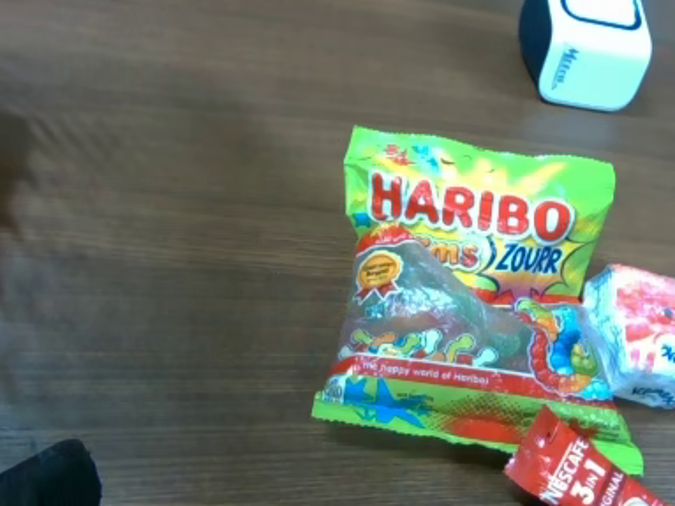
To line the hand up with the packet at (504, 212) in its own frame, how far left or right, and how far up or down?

right by 0.056 m / down by 0.030 m

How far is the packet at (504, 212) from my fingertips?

0.213 m

